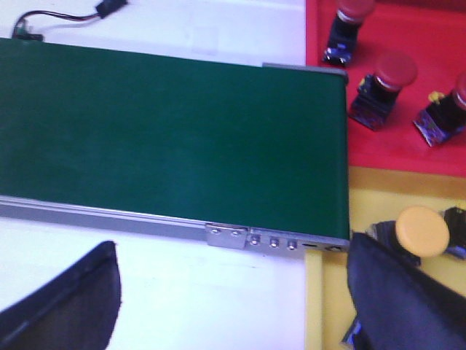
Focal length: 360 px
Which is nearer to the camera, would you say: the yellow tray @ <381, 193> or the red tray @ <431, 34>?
the yellow tray
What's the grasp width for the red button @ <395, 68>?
3.6 cm
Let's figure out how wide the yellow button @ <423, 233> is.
3.8 cm
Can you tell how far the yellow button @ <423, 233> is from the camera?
26.5 cm
